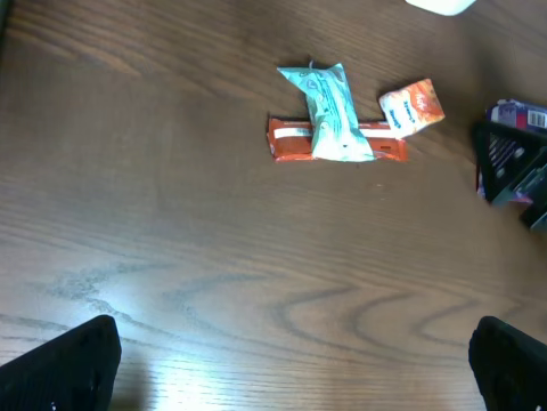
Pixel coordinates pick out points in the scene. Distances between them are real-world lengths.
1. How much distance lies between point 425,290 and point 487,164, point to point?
About 8.8 inches
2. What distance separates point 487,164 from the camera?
About 12.0 inches
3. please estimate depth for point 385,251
About 18.0 inches
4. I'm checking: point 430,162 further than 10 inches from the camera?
Yes
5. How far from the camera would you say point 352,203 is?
About 17.5 inches
